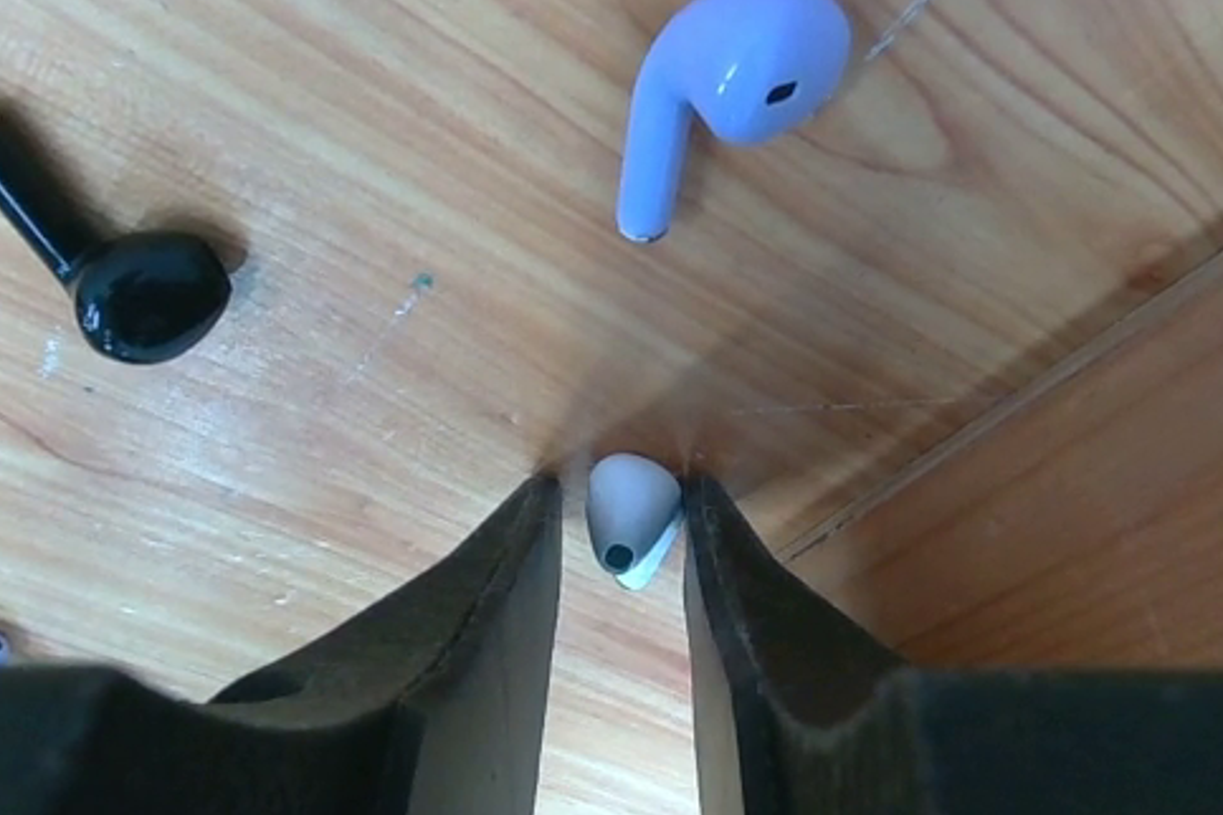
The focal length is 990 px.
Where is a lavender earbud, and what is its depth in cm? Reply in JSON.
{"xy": [753, 56], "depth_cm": 8.7}
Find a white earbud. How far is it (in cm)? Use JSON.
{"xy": [634, 499], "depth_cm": 13.8}
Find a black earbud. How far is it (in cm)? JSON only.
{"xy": [150, 289], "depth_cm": 10.9}
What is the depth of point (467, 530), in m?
0.158
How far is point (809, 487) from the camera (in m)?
0.150
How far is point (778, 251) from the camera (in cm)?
11.6
